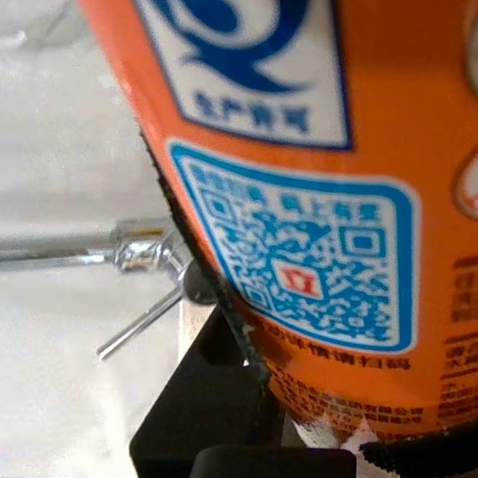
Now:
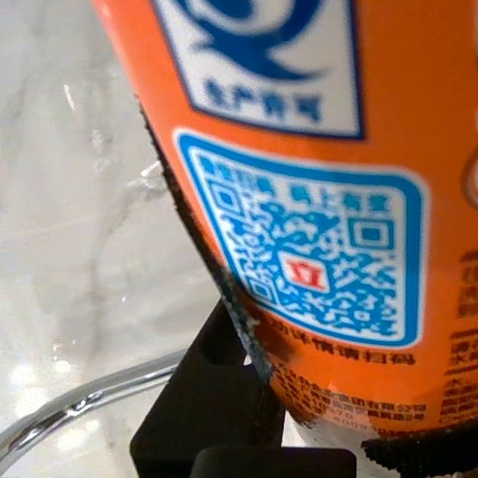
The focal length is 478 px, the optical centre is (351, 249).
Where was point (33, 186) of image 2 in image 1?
out of view
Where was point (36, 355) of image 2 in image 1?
out of view
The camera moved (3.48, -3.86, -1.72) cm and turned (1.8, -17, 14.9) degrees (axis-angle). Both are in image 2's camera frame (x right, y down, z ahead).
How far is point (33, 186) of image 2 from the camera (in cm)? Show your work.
Match in image 1: out of view, so can't triangulate
Estimated depth ~ 32.6 cm
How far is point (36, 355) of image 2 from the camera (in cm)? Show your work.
Match in image 1: out of view, so can't triangulate
Estimated depth ~ 33.5 cm
